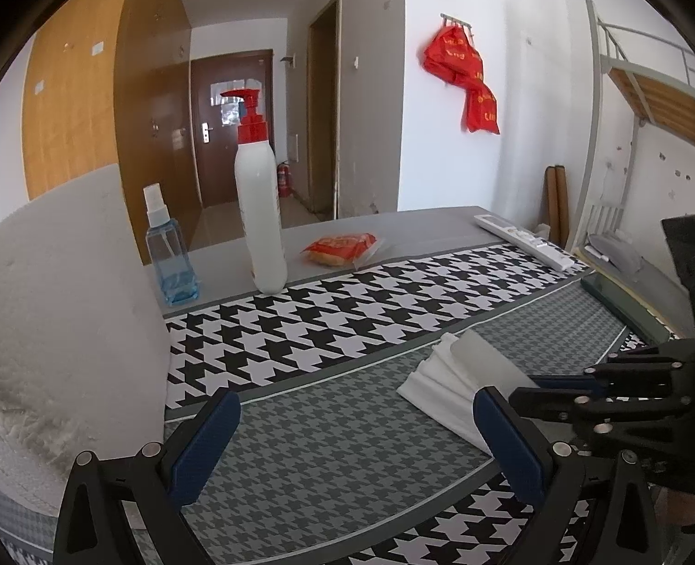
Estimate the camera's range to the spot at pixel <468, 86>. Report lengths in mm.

1067 millimetres.

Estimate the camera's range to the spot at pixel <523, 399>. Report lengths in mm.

128 millimetres.

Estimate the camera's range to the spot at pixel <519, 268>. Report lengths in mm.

330 millimetres.

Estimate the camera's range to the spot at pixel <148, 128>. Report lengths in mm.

1182 millimetres.

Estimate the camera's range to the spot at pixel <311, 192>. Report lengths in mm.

2721 millimetres.

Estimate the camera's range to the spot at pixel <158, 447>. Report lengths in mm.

62 millimetres.

